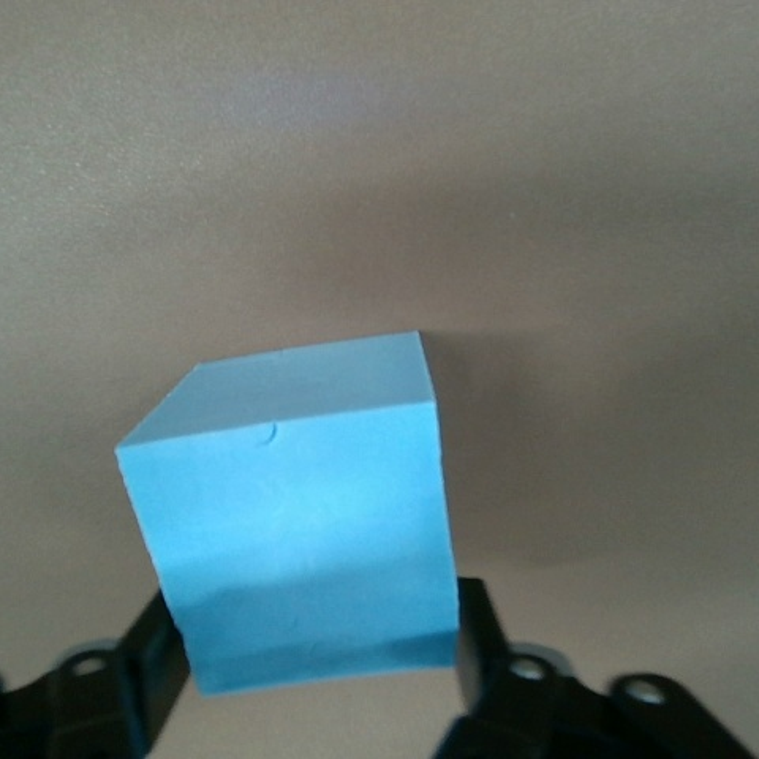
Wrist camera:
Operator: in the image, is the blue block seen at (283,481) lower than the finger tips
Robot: No.
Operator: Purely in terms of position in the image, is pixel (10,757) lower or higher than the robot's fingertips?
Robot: In the image, pixel (10,757) appears lower than the robot's fingertips.
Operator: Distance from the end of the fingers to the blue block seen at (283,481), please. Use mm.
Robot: Around 60 mm, I'd say.
